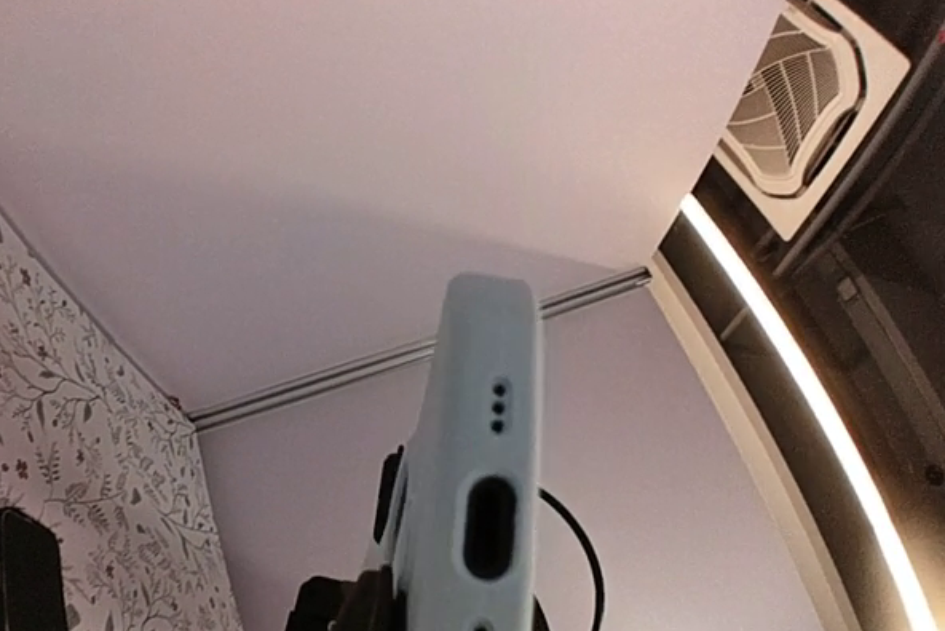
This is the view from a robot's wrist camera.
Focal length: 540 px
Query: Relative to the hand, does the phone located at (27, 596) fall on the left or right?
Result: left
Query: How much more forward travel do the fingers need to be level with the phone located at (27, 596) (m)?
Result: 0.096 meters
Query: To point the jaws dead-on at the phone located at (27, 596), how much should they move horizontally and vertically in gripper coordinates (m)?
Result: 0.275 meters left, 0.200 meters down
